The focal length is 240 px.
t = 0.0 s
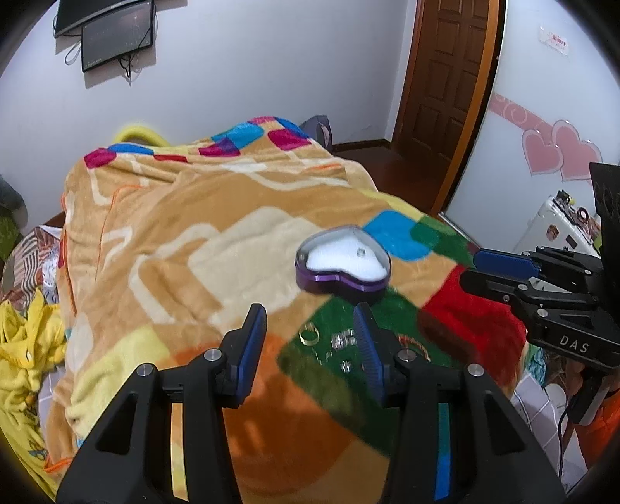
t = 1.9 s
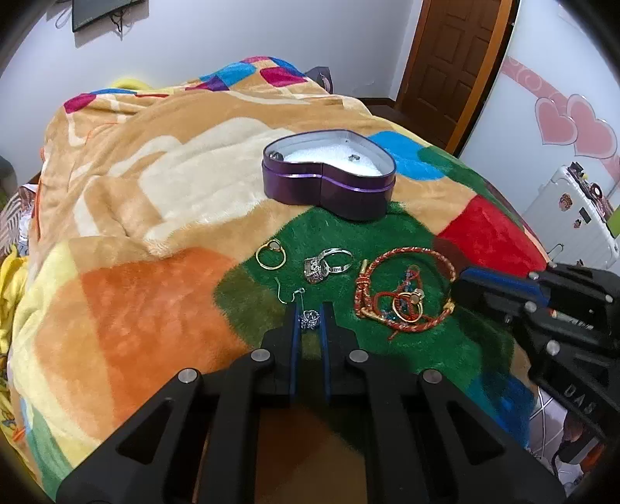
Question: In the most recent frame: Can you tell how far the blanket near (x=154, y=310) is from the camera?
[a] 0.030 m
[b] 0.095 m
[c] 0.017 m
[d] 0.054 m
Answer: [b] 0.095 m

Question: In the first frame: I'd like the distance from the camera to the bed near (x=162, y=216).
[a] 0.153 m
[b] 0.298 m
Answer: [b] 0.298 m

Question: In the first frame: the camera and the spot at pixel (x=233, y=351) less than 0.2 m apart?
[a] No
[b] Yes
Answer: [b] Yes

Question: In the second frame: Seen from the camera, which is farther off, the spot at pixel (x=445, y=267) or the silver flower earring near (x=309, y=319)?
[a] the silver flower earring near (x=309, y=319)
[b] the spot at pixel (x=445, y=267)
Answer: [b] the spot at pixel (x=445, y=267)

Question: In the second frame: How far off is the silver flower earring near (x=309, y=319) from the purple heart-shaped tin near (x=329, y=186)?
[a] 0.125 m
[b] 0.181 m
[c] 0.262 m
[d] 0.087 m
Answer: [d] 0.087 m

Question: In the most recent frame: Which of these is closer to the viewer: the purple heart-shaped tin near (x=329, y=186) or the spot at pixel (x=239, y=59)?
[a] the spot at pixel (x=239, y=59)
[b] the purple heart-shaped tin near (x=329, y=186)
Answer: [b] the purple heart-shaped tin near (x=329, y=186)

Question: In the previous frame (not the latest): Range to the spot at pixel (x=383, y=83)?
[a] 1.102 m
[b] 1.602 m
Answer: [b] 1.602 m

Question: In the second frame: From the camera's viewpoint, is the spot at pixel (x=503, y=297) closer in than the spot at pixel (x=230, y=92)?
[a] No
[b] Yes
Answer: [b] Yes

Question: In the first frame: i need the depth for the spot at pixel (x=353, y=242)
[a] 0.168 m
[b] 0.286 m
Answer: [b] 0.286 m

